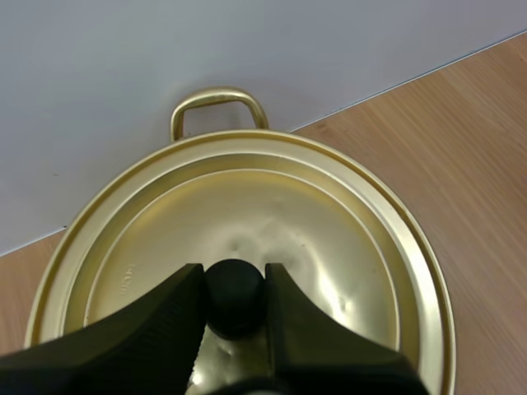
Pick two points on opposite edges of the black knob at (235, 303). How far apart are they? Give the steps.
Real size ≈ 2.9 cm
Edge pixels: (232, 259), (239, 337)
Size in the image = √((239 - 232)² + (337 - 259)²) = 78 px
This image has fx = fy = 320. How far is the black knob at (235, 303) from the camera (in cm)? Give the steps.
Depth = focal length × real size / size in the image = 320 × 2.9 / 78 = 11.9 cm
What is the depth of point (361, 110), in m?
0.278
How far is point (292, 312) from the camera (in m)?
0.079
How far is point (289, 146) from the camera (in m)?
0.165
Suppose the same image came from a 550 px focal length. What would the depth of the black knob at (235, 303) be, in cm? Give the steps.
Depth = focal length × real size / size in the image = 550 × 2.9 / 78 = 20.4 cm
